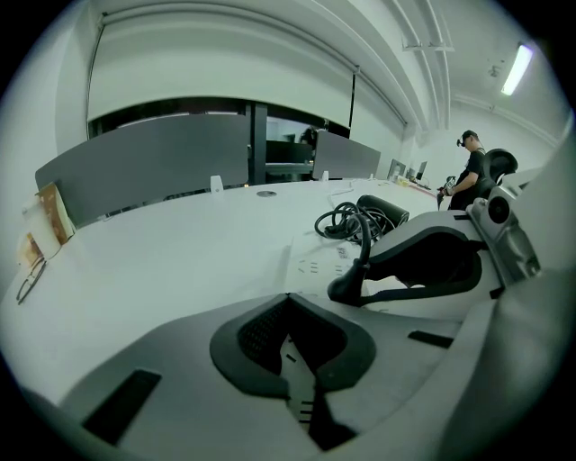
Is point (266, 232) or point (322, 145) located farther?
point (322, 145)

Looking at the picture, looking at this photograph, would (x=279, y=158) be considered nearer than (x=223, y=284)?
No

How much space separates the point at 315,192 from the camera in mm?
509

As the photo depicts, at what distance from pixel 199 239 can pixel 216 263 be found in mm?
76

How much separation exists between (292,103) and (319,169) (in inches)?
18.85

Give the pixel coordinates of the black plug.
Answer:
(346, 286)

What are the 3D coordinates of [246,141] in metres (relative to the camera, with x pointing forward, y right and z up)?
(0.405, -0.136, 0.300)

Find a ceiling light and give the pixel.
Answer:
(515, 69)

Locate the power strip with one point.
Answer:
[315,264]

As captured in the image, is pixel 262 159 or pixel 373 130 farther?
pixel 373 130

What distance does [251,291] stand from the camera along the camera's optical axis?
15.1 centimetres

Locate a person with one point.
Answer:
[469,166]

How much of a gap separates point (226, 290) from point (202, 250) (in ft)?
0.295

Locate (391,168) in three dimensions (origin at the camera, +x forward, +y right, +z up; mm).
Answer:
(1198, 1147, 672)

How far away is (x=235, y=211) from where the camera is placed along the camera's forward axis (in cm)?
32.5

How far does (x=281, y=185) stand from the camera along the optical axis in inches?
22.04

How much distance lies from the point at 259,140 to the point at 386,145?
1.802 m

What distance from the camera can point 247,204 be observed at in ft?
1.189

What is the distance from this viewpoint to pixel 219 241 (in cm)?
22.2

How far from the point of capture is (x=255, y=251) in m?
0.210

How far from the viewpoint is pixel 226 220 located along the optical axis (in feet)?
0.937
